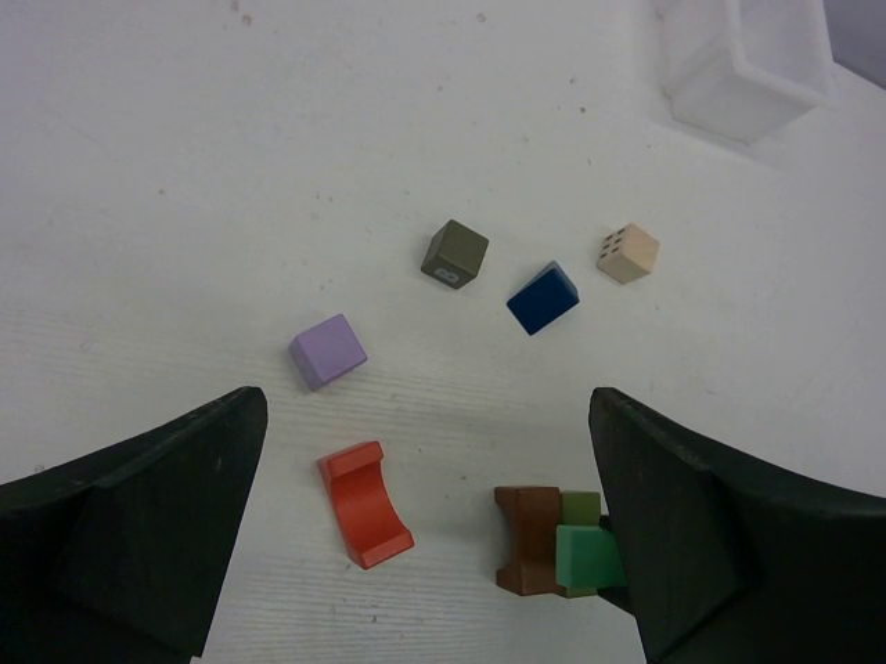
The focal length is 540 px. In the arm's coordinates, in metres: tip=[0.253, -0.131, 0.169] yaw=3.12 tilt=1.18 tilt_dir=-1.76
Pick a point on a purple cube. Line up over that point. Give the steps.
Purple cube: at (328, 352)
Where the gripper would land: (323, 463)
Error right in the picture ≈ -0.003 m
Error up in the picture ≈ 0.057 m
Picture right, in the arm's axes = (cos(yaw), sin(yaw)) = (cos(3.12), sin(3.12)) = (-1.000, 0.022)
Picture up, in the arm's axes = (-sin(yaw), cos(yaw)) = (-0.022, -1.000)
Move = error right × picture right + error up × picture up = -0.003 × (-1.000, 0.022) + 0.057 × (-0.022, -1.000) = (0.002, -0.057) m
Goal = tip + move = (0.253, -0.131) + (0.002, -0.057) = (0.255, -0.188) m
Length of the move = √(0.002² + (-0.057)²) = 0.057 m
Already lined up (within 0.02 m)? 0.057 ≥ 0.02, so no
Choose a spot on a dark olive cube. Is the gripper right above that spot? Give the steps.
Dark olive cube: at (454, 253)
Where the gripper would land: (323, 463)
Error right in the picture ≈ 0.068 m
Error up in the picture ≈ 0.127 m
Picture right, in the arm's axes = (cos(yaw), sin(yaw)) = (cos(3.12), sin(3.12)) = (-1.000, 0.022)
Picture up, in the arm's axes = (-sin(yaw), cos(yaw)) = (-0.022, -1.000)
Move = error right × picture right + error up × picture up = 0.068 × (-1.000, 0.022) + 0.127 × (-0.022, -1.000) = (-0.071, -0.126) m
Goal = tip + move = (0.253, -0.131) + (-0.071, -0.126) = (0.182, -0.257) m
Length of the move = √((-0.071)² + (-0.126)²) = 0.145 m
Lined up (within 0.02 m)? 0.145 ≥ 0.02, so no
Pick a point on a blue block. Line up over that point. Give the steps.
Blue block: at (543, 298)
Where the gripper would land: (323, 463)
Error right in the picture ≈ 0.139 m
Error up in the picture ≈ 0.114 m
Picture right, in the arm's axes = (cos(yaw), sin(yaw)) = (cos(3.12), sin(3.12)) = (-1.000, 0.022)
Picture up, in the arm's axes = (-sin(yaw), cos(yaw)) = (-0.022, -1.000)
Move = error right × picture right + error up × picture up = 0.139 × (-1.000, 0.022) + 0.114 × (-0.022, -1.000) = (-0.142, -0.111) m
Goal = tip + move = (0.253, -0.131) + (-0.142, -0.111) = (0.111, -0.242) m
Length of the move = √((-0.142)² + (-0.111)²) = 0.180 m
Already lined up (within 0.02 m)? 0.180 ≥ 0.02, so no
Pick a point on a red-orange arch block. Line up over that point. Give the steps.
Red-orange arch block: at (366, 504)
Where the gripper would land: (323, 463)
Error right in the picture ≈ 0.027 m
Error up in the picture ≈ -0.020 m
Picture right, in the arm's axes = (cos(yaw), sin(yaw)) = (cos(3.12), sin(3.12)) = (-1.000, 0.022)
Picture up, in the arm's axes = (-sin(yaw), cos(yaw)) = (-0.022, -1.000)
Move = error right × picture right + error up × picture up = 0.027 × (-1.000, 0.022) + (-0.020) × (-0.022, -1.000) = (-0.027, 0.021) m
Goal = tip + move = (0.253, -0.131) + (-0.027, 0.021) = (0.226, -0.110) m
Length of the move = √((-0.027)² + 0.021²) = 0.034 m
Already lined up (within 0.02 m)? 0.034 ≥ 0.02, so no
